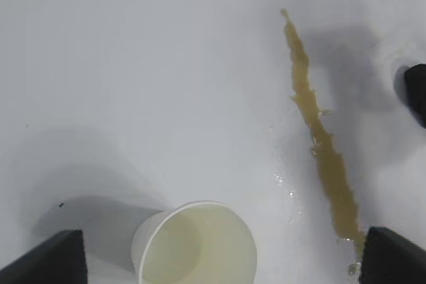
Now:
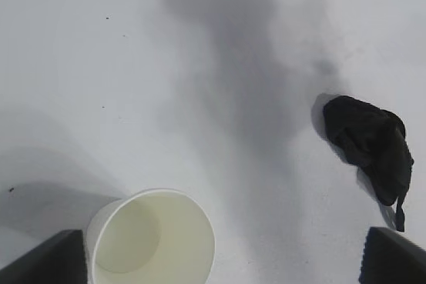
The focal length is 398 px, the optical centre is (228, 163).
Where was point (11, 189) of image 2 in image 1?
[61, 204]
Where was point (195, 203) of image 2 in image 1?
[236, 215]
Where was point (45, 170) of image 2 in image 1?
[93, 185]
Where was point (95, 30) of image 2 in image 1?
[137, 49]
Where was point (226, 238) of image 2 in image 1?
[269, 249]
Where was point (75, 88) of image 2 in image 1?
[119, 106]
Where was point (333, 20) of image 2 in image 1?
[374, 24]
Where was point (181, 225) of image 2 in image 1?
[223, 236]
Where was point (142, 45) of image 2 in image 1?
[182, 61]
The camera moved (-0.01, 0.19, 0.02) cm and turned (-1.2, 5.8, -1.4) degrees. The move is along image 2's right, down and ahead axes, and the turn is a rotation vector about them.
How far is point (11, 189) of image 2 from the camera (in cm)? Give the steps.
Same point in image 1: (61, 204)
Lens distortion: small
With the camera's turn undone = (61, 204) rotated by (1.2, -5.8, 1.4) degrees = (11, 193)
Shift in y = 193 - 189 = 4 px, too small to triangulate
Depth ~ 25.0 cm
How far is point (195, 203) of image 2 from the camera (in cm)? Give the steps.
Same point in image 1: (236, 215)
Lens distortion: small
With the camera's turn undone = (236, 215) rotated by (1.2, -5.8, 1.4) degrees = (194, 206)
Shift in y = 206 - 203 = 3 px, too small to triangulate
Depth ~ 23.8 cm
